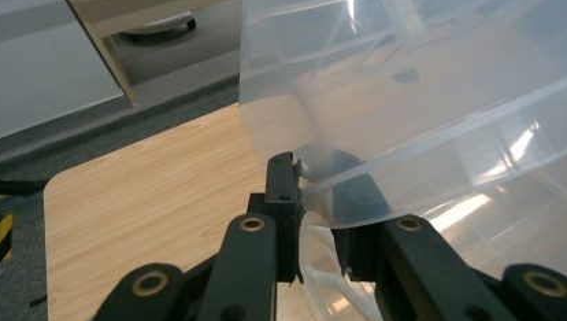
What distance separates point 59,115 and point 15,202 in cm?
37.9

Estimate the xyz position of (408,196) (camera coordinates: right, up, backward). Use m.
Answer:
(0.031, -0.009, -0.073)

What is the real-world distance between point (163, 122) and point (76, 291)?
1.08 m

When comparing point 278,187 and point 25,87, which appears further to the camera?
point 25,87

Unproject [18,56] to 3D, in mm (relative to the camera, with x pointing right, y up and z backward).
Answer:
(-926, 362, -1025)

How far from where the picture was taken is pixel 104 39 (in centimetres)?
127.4

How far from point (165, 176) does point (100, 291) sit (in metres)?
0.14

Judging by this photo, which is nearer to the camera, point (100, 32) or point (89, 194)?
point (89, 194)

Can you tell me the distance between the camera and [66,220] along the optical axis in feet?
1.15

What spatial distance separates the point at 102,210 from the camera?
0.35 meters

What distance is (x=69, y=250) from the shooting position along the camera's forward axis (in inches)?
12.85

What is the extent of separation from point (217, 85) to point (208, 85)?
39 mm

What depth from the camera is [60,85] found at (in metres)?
1.16

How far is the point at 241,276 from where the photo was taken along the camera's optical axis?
0.06 metres

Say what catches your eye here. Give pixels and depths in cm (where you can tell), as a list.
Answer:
- lid [430,133]
- wooden table [147,195]: 36.6 cm

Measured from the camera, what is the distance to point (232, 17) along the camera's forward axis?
1.81 meters

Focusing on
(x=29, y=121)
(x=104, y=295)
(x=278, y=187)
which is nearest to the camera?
(x=278, y=187)

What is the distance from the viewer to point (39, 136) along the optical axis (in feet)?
4.03
